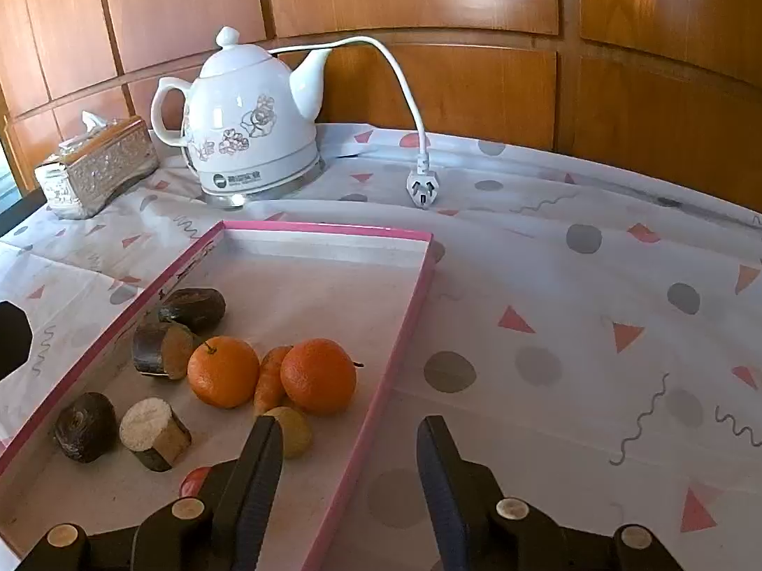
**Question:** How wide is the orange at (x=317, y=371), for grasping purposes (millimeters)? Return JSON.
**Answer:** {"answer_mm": 38}

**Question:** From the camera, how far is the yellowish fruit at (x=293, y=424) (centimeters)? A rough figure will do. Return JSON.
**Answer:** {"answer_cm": 20}

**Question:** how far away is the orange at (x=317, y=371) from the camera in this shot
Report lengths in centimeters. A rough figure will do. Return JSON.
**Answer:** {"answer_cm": 21}

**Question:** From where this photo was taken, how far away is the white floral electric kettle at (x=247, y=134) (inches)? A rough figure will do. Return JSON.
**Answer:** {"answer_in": 16}

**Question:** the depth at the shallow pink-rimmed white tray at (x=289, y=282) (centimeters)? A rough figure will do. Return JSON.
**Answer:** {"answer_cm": 32}

